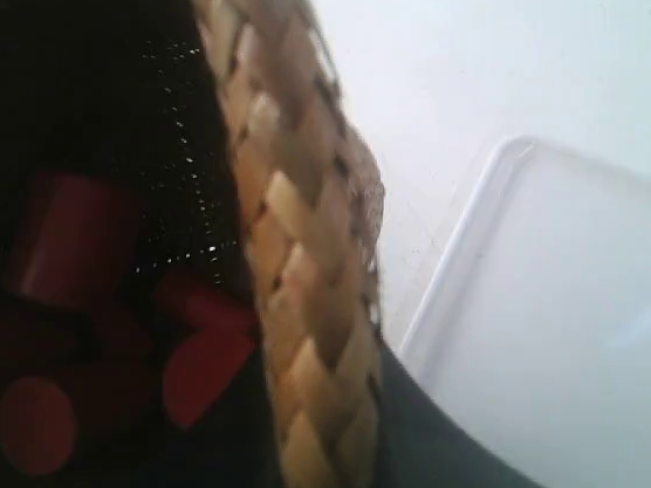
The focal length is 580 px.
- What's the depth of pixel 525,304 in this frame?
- Along the camera's viewing axis, pixel 525,304 is 40.3 centimetres out.
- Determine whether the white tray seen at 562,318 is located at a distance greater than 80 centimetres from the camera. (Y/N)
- N
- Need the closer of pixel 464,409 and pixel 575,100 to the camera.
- Comparing pixel 464,409 and pixel 575,100, the smaller distance from the camera belongs to pixel 464,409.
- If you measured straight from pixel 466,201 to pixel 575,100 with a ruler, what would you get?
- The actual distance between pixel 466,201 and pixel 575,100 is close to 13.3 centimetres.
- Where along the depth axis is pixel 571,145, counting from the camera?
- The depth of pixel 571,145 is 45.3 centimetres.
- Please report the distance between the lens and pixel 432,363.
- The picture puts pixel 432,363 at a depth of 38.8 centimetres.
